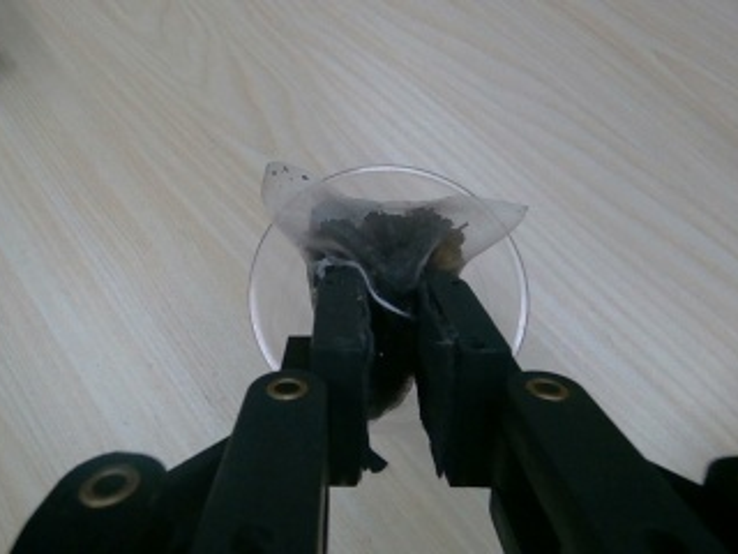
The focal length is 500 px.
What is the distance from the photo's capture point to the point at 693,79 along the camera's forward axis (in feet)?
0.873

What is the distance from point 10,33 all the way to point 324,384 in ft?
1.051

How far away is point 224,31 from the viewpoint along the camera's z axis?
274 millimetres

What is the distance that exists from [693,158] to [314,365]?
250 mm

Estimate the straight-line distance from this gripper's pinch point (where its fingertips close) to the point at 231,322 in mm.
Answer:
126

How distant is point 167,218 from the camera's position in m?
0.236

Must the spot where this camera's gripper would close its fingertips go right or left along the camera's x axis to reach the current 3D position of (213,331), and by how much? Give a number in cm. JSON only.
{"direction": "left", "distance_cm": 7.2}

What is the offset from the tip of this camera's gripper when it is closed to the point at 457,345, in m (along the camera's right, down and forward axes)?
(0.010, 0.004, -0.034)

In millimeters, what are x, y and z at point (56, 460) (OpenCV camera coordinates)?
(-129, 76, 200)

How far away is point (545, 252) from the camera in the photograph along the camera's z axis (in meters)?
0.233

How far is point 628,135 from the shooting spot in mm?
255

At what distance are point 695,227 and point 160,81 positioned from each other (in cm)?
27.6

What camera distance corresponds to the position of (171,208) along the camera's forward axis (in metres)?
0.238

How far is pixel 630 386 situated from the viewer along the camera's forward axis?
0.213 meters

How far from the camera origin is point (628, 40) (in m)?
0.274

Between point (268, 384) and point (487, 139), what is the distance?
0.693 ft

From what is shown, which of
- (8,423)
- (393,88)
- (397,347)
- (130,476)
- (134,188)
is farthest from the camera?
(393,88)

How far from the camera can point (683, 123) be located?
0.843ft

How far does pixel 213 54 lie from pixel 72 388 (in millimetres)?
185

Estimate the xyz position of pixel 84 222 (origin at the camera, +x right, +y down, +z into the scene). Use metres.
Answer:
(-0.138, -0.026, 0.235)

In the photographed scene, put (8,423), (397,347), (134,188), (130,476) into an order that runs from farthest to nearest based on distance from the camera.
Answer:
(134,188) → (8,423) → (397,347) → (130,476)

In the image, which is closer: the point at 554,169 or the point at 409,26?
the point at 554,169

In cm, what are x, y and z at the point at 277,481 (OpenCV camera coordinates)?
(-1.0, 2.3, 5.5)

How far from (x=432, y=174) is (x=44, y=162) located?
195 millimetres

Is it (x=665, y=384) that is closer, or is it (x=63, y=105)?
(x=665, y=384)

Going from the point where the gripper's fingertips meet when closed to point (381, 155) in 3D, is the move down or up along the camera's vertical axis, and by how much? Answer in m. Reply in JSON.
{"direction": "up", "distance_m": 0.066}
